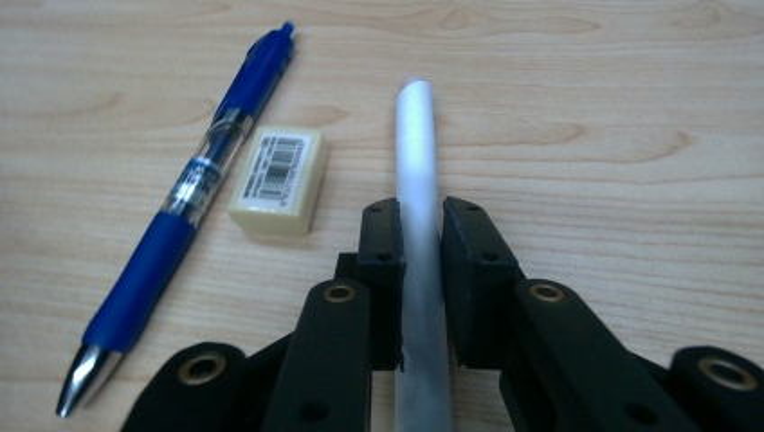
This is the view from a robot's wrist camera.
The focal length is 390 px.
| the small barcode sticker near 274,173 distance from lens (cm) | 11.6 |
| the blue pen near 116,328 camera depth (cm) | 9.9 |
| length (the small eraser near 271,204) (cm) | 3.4 |
